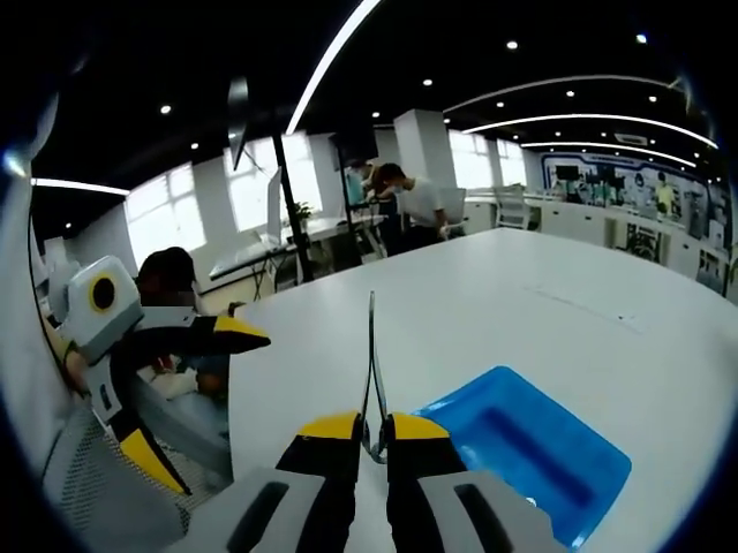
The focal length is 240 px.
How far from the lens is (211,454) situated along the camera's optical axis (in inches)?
7.00

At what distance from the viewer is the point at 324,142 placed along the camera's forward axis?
3.810m

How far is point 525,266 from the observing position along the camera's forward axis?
535mm

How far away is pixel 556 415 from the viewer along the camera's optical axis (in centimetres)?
13.4

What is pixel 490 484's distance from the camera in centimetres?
4.5

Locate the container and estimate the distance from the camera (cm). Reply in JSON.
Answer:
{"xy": [524, 449], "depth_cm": 15.2}

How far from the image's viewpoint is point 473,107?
10.493 feet

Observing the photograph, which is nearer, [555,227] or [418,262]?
[418,262]

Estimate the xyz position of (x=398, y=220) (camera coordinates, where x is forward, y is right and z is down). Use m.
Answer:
(2.505, 0.286, -0.809)

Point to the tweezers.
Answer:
(371, 339)

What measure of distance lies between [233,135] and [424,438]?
106.3 centimetres

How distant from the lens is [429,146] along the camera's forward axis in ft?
11.227

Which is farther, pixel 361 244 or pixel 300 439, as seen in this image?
pixel 361 244

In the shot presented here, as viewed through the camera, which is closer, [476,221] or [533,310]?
[533,310]

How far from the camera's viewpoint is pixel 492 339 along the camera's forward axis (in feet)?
1.031

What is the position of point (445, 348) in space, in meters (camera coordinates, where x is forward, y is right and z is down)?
(0.319, 0.102, 0.072)

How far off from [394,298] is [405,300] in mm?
23

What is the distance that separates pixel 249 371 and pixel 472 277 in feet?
1.611

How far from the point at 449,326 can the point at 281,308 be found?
38.0cm
